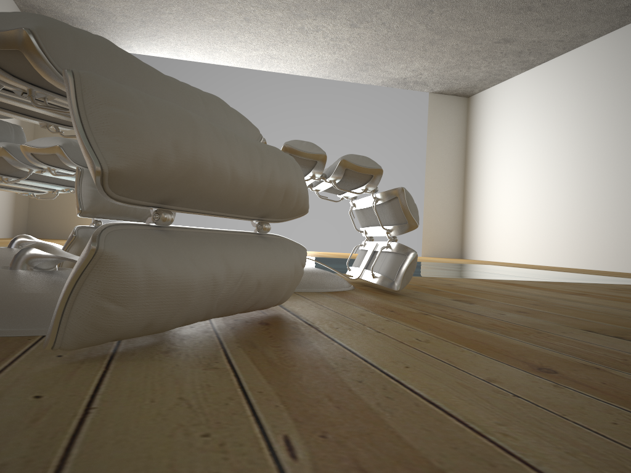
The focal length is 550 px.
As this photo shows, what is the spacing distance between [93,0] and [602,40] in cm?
526

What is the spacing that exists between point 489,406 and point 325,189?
1.36 meters

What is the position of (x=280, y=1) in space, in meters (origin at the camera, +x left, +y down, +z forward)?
(0.34, -2.12, 5.30)

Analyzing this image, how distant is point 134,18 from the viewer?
233 inches

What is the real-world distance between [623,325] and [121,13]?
19.4 feet

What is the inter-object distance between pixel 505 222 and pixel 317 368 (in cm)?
705

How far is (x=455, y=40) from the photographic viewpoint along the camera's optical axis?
6.07 meters

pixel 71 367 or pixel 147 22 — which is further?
pixel 147 22

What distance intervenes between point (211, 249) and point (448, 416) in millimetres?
392

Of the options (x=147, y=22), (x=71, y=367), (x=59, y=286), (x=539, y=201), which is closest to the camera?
(x=71, y=367)

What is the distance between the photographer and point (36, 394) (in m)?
0.45

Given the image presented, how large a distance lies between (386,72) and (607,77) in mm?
2697

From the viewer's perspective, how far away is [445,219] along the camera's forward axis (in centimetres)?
816

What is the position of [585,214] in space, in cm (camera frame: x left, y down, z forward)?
(-287, -6, 581)

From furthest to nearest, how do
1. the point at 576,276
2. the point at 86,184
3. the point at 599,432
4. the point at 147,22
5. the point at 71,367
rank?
the point at 147,22 > the point at 576,276 > the point at 86,184 > the point at 71,367 > the point at 599,432

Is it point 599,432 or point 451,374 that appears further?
point 451,374

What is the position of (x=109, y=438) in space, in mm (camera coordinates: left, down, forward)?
(135, 144, 359)

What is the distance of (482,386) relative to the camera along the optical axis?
1.80 ft

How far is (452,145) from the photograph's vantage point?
8.22 meters

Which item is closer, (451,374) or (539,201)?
(451,374)

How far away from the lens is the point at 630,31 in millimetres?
5370

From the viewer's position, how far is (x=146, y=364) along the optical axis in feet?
1.85

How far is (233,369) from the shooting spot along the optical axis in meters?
0.57
